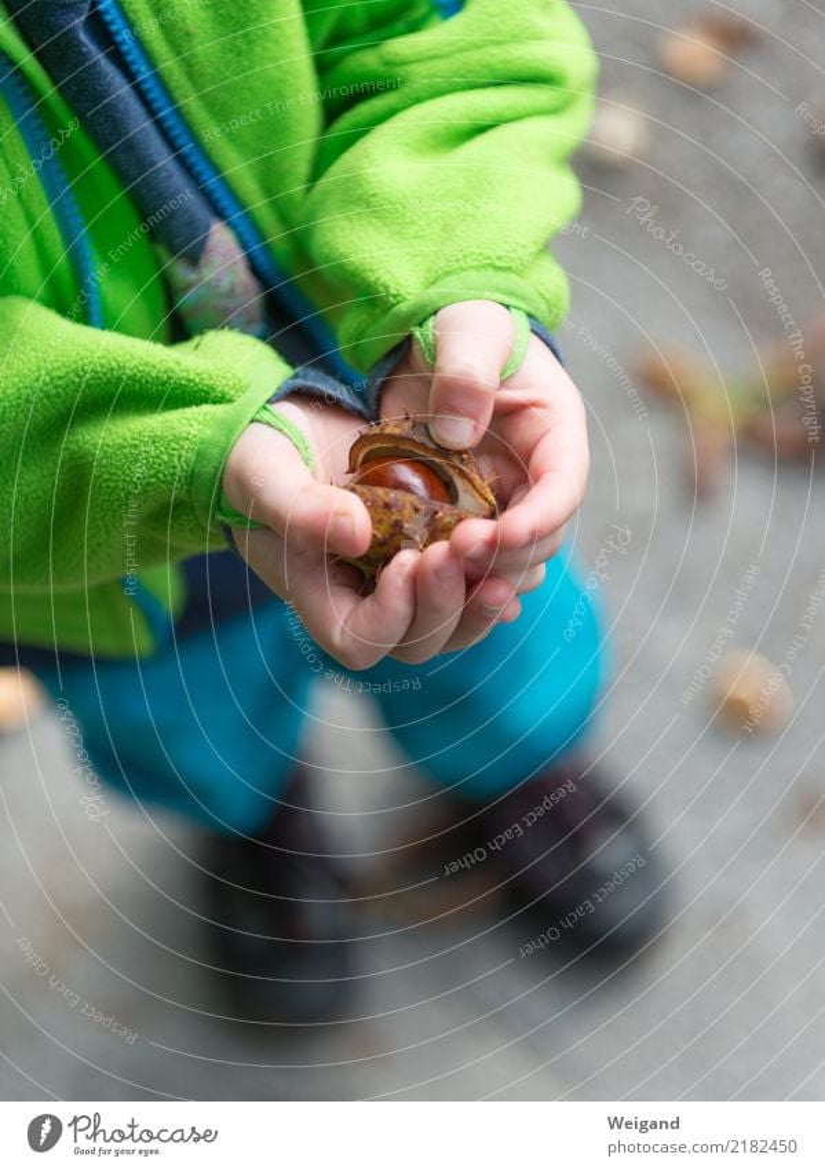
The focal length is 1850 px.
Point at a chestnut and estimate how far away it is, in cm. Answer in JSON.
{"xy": [404, 477], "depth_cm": 61.0}
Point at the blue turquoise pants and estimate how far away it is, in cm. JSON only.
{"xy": [269, 675], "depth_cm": 77.5}
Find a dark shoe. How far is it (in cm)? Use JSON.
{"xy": [278, 921], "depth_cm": 81.8}
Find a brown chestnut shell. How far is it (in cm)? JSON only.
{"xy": [406, 506], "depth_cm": 60.2}
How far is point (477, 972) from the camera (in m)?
0.79
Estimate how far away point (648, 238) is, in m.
0.86
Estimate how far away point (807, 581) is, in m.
0.84
